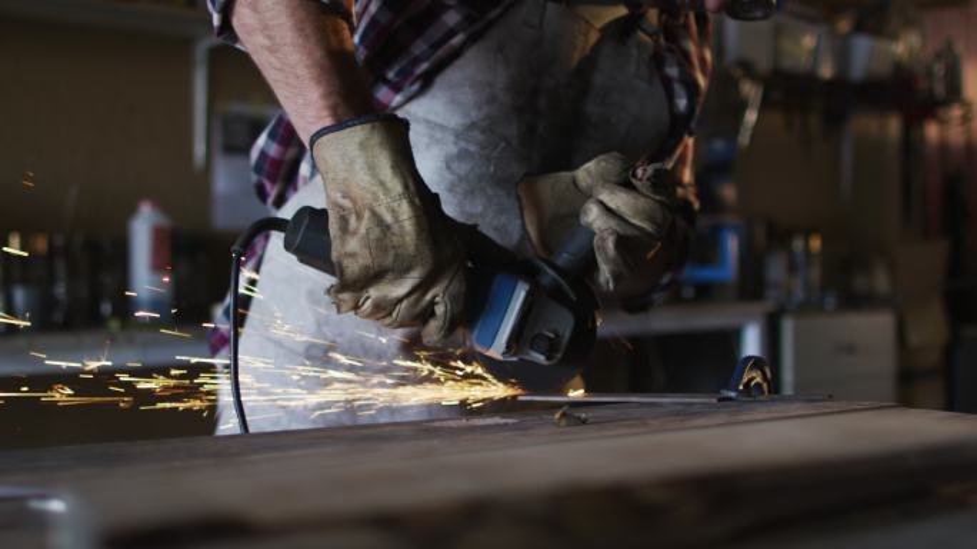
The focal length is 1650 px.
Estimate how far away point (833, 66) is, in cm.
449.2
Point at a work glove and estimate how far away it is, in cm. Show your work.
Position in the image: (389, 229)
Edge pixels: (349, 123), (429, 340)
Size in the image = sqrt((429 - 349)**2 + (340 - 123)**2) = 231 px
Actual size ~ 21.6 cm
Distance = focal length * actual size / size in the image = 1650 * 21.6 / 231 = 154.3 cm
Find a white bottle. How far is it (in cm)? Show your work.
Position in the image: (150, 263)
Edge pixels: (149, 200), (150, 319)
Size in the image = sqrt((150 - 149)**2 + (319 - 200)**2) = 119 px
Actual size ~ 22.2 cm
Distance = focal length * actual size / size in the image = 1650 * 22.2 / 119 = 307.8 cm
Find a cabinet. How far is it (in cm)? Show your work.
Position in the image: (840, 355)
Edge pixels: (780, 350), (897, 360)
Size in the image = sqrt((897 - 780)**2 + (360 - 350)**2) = 117 px
Actual size ~ 28.0 cm
Distance = focal length * actual size / size in the image = 1650 * 28.0 / 117 = 394.9 cm
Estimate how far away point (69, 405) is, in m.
3.263
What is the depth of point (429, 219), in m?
1.543
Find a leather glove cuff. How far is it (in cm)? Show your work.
Position in the image: (352, 125)
Edge pixels: (309, 137), (406, 119)
Size in the image = sqrt((406 - 309)**2 + (137 - 119)**2) = 99 px
Actual size ~ 9.2 cm
Distance = focal length * actual size / size in the image = 1650 * 9.2 / 99 = 153.3 cm
